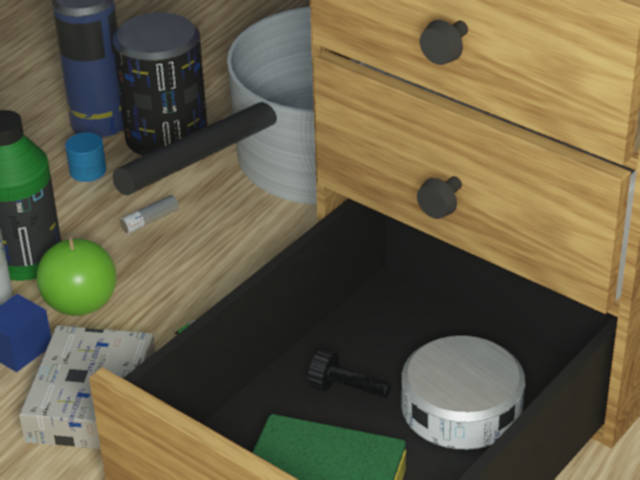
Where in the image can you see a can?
(462, 391)

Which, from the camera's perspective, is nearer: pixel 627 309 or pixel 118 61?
pixel 627 309

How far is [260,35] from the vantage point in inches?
53.68

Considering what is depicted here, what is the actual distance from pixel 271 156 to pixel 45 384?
11.72 inches

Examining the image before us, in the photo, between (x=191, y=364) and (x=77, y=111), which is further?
(x=77, y=111)

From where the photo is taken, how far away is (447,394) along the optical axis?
41.83 inches

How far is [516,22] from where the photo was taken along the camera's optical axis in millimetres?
923

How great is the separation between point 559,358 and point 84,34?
1.607ft

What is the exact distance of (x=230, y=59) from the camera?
1311 mm

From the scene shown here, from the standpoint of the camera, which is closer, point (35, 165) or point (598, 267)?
point (598, 267)

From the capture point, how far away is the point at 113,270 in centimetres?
119.1

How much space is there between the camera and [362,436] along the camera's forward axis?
3.420 ft

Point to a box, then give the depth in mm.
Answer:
(67, 383), 1105 mm

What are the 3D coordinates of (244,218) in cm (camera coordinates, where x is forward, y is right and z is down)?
(129.6, -6.3, -1.8)

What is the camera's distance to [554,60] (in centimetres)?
91.9

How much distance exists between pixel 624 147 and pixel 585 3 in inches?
3.63

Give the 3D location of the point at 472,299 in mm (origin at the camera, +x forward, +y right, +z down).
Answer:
(1183, 116, 45)

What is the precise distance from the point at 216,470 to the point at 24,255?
352 millimetres

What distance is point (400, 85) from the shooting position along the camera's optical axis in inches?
40.21
